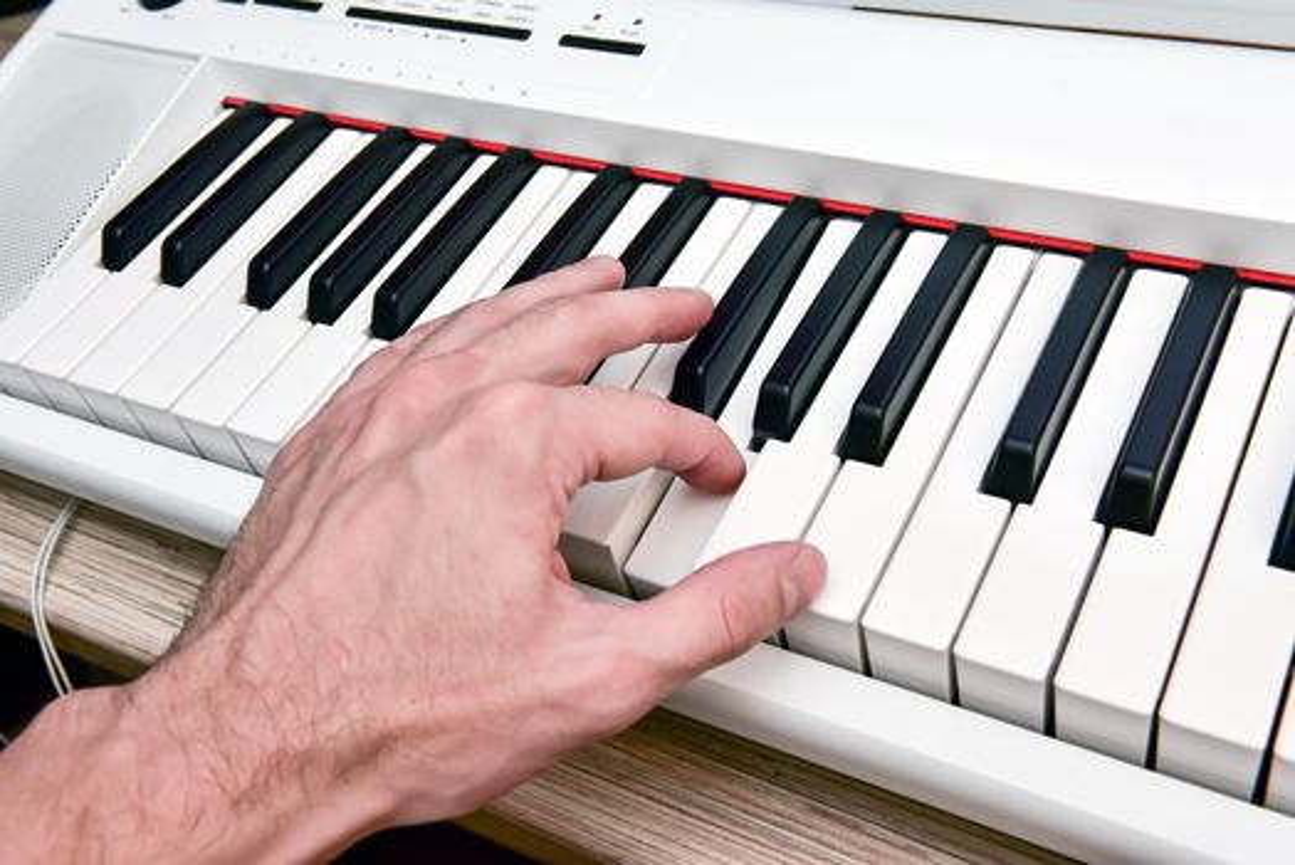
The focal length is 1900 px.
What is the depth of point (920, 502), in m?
0.46
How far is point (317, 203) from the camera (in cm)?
60.8
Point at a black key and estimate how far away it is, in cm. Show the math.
Location: (1170, 404)
Edge pixels: (1123, 527), (1224, 268)
Size in pixels = √((1224 − 1123)² + (527 − 268)²) = 278 px
Actual size ≈ 6.7 cm
Depth = focal length × actual size / size in pixels = 1900 × 6.7 / 278 = 45.8 cm
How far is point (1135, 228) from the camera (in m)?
0.50
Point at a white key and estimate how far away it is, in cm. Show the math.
Location: (1058, 522)
Edge pixels: (984, 710), (1157, 275)
Size in pixels = √((1157 − 984)² + (710 − 275)²) = 468 px
Actual size ≈ 10.9 cm
Depth = focal length × actual size / size in pixels = 1900 × 10.9 / 468 = 44.3 cm
